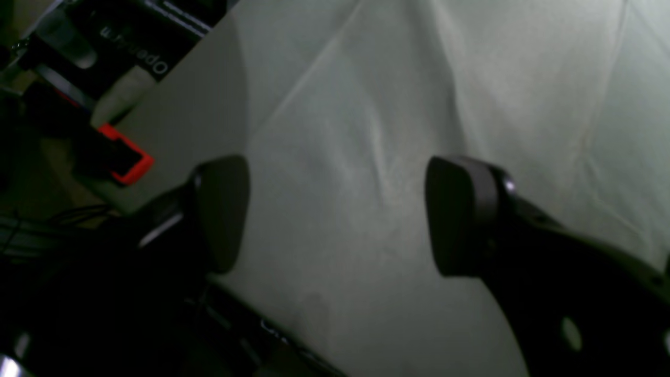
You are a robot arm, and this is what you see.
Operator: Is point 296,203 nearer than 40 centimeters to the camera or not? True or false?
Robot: true
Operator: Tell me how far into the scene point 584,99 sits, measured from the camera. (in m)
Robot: 0.259 meters
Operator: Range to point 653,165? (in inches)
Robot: 9.5 inches
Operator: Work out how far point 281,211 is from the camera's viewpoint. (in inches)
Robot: 8.8 inches
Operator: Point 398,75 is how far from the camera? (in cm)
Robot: 26.2 centimeters
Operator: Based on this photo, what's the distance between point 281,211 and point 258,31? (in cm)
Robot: 17.8 centimeters
